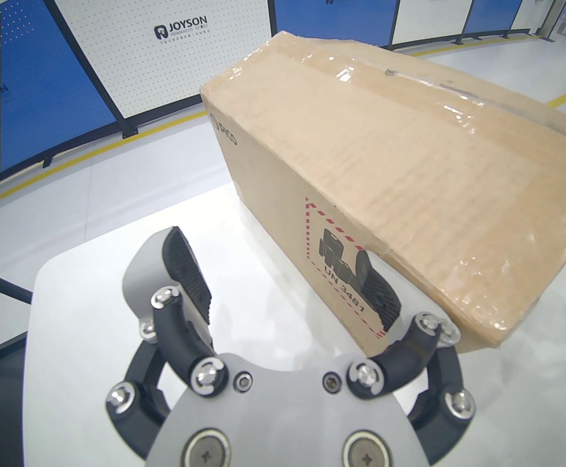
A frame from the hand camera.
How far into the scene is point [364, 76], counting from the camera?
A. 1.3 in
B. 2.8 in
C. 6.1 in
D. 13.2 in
C
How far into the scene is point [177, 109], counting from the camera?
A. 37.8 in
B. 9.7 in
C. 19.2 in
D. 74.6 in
D
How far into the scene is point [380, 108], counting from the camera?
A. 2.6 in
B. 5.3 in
B
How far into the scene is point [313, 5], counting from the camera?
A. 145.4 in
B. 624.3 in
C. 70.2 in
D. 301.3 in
C
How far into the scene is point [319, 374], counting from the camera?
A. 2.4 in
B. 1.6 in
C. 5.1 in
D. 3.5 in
A
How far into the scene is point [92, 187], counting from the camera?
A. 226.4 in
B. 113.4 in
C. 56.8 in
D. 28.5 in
C
